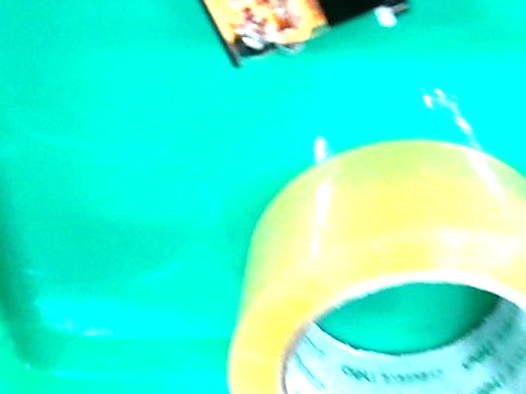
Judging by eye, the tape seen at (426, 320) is 21.8 centimeters from the camera.
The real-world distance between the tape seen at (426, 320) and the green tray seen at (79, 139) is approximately 13.9 centimeters.
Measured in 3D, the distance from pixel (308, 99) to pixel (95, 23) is 6.4 centimeters.
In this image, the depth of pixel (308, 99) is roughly 17.4 centimeters.
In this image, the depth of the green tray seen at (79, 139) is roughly 18.6 centimeters.
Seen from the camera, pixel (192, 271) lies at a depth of 21.2 centimeters.
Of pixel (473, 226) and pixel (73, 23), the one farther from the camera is pixel (73, 23).
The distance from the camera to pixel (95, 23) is 16.6 centimeters.
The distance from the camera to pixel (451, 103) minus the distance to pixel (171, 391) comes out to -6.7 centimeters.
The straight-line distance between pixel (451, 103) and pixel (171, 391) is 15.7 centimeters.
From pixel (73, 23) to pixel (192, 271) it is 9.2 centimeters.
